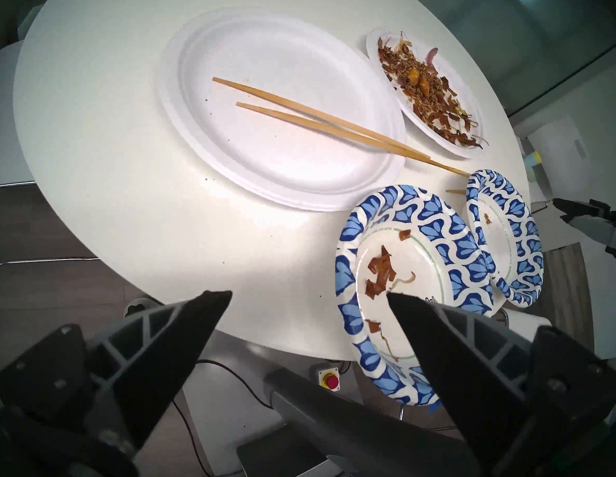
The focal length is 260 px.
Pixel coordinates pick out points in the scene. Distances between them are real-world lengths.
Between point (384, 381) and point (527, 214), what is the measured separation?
1.139ft

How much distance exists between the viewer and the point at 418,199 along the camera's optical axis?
0.752ft

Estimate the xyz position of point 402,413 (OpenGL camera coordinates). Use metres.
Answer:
(0.414, -0.772, -1.029)

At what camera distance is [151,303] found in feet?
2.267

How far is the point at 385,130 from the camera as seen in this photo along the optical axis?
0.278 metres

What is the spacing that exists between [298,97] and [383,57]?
20.6 centimetres

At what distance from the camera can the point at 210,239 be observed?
180mm

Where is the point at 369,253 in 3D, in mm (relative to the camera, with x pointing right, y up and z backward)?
(58, -14, -236)

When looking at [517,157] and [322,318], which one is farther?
[517,157]

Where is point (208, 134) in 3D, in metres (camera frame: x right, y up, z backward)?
(-0.077, 0.080, -0.187)

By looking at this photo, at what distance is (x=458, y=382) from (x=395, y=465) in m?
0.314

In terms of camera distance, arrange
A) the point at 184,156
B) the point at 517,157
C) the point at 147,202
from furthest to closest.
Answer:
the point at 517,157 → the point at 184,156 → the point at 147,202

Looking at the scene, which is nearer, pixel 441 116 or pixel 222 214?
pixel 222 214

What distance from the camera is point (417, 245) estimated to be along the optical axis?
0.265 metres

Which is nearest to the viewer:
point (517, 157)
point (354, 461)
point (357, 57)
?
point (357, 57)

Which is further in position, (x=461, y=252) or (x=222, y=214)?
(x=461, y=252)

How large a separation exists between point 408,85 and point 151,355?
430 mm

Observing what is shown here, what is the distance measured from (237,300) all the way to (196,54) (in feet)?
0.730

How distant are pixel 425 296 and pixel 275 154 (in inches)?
7.95

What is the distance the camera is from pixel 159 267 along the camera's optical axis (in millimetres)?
161

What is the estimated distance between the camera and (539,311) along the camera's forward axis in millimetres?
1752

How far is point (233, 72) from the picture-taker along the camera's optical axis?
0.227 m

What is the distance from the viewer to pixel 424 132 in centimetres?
30.5
